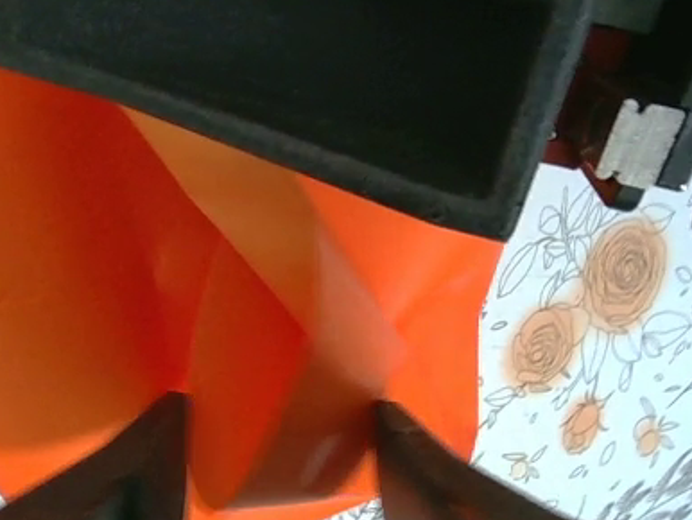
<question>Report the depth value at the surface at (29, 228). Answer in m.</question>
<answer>roughly 0.149m</answer>
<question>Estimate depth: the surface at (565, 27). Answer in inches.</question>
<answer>roughly 2.7in</answer>
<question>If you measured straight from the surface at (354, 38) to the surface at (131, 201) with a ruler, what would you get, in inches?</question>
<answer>roughly 3.8in</answer>
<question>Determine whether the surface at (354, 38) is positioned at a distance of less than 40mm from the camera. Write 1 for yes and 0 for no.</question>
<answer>0</answer>
